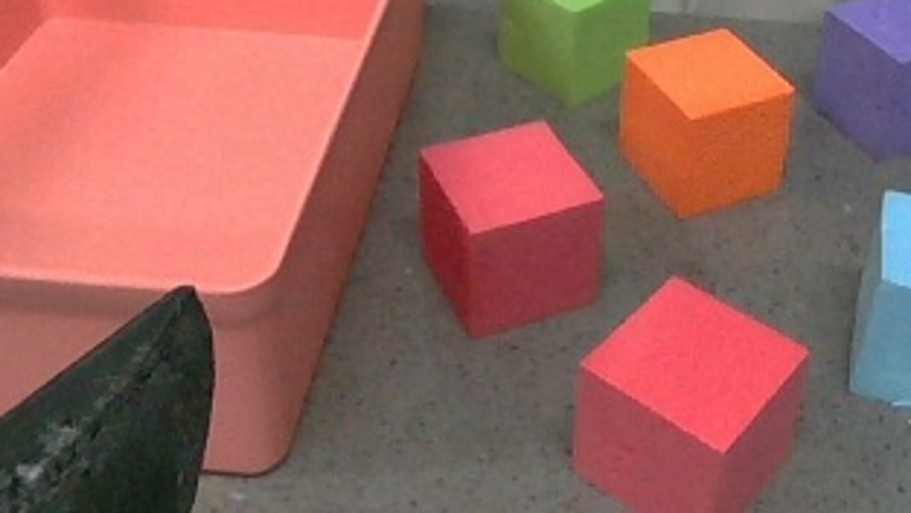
Suppose the purple cube at 894,68 gets packed so it sits right over the block at 688,397. In the photo, does the purple cube at 894,68 move left or right? left
To drag the block at 688,397 away from the centre of the photo, which way should it be pulled, right or left? right
A graduated filter darkens the photo progressively toward its bottom edge. Which of the purple cube at 894,68 or the block at 688,397 gets darkened more? the block
Where would the purple cube at 894,68 land, top or bottom, once the image is given a quarter-turn clockwise? bottom
